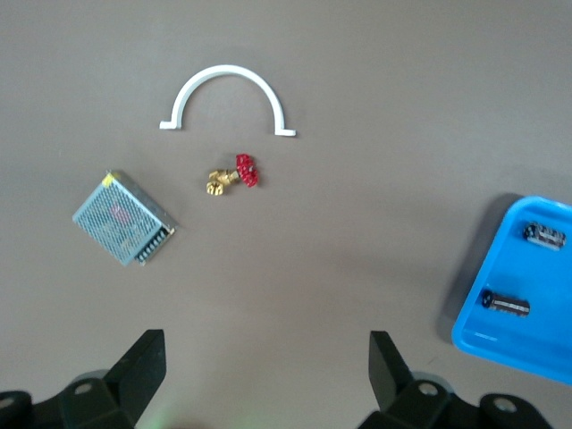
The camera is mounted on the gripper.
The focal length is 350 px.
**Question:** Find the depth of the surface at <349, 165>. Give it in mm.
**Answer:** 528 mm, roughly.

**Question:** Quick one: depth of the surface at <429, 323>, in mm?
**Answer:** It's about 577 mm away.

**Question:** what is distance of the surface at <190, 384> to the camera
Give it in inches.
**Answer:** Its depth is about 24.8 in.

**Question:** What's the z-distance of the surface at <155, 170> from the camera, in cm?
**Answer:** Maybe 54.8 cm.

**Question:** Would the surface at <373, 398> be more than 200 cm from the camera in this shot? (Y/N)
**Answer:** N.

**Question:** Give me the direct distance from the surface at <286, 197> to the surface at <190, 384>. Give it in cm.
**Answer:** Somewhere around 39.0 cm.

